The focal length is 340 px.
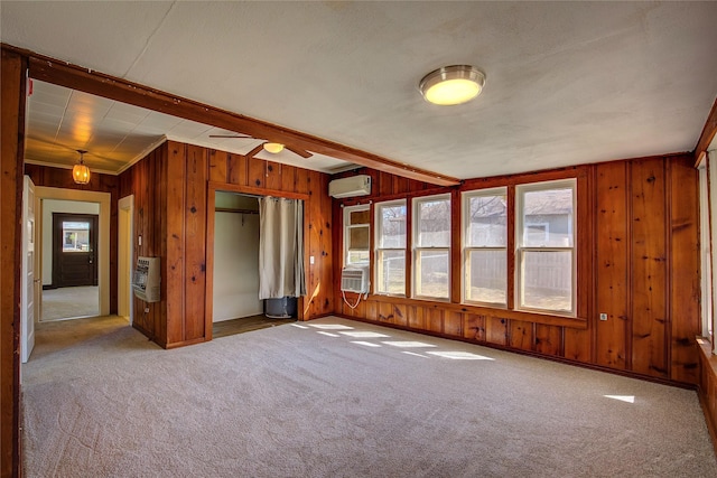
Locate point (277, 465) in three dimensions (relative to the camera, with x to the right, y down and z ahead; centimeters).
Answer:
(-48, 135, 204)

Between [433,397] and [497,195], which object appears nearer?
[433,397]

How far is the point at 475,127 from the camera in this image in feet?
8.92

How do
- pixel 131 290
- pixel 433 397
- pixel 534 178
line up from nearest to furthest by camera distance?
pixel 433 397 < pixel 534 178 < pixel 131 290

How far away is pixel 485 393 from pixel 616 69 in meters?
2.60

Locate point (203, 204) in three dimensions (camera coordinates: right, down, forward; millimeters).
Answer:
(-2059, -461, 4531)

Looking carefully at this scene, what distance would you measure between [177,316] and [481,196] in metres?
4.26

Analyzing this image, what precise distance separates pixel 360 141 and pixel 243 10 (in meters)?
1.79

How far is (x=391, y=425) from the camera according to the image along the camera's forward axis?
2.48 m

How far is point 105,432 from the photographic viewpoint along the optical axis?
2357 millimetres

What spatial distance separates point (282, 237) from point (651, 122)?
4.67 metres

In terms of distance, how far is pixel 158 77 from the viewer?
193cm

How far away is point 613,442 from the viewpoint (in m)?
2.31

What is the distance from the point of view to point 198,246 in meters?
4.48

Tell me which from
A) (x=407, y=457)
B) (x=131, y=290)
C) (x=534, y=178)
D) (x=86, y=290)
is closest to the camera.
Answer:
(x=407, y=457)

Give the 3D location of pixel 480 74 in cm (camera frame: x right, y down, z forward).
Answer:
(66, -90, 186)

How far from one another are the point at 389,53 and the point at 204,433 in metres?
2.66

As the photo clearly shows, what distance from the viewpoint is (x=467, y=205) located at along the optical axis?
4.81 m

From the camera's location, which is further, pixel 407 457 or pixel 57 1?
pixel 407 457

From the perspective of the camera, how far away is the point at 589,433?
2410 millimetres

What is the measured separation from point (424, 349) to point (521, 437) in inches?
78.8

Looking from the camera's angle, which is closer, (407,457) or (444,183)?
(407,457)

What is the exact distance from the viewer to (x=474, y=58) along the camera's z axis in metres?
1.74
